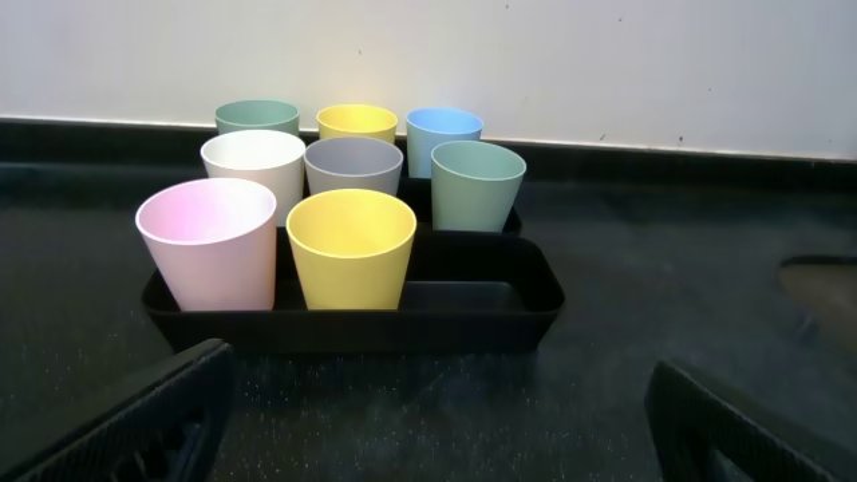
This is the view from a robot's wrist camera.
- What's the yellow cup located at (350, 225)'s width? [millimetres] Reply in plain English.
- Best guess: 68 millimetres.
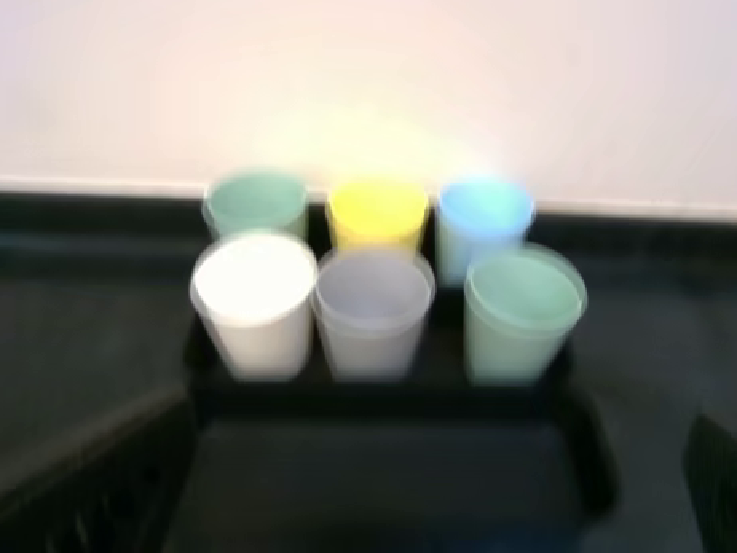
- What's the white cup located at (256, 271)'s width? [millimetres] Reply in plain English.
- Best guess: 74 millimetres.
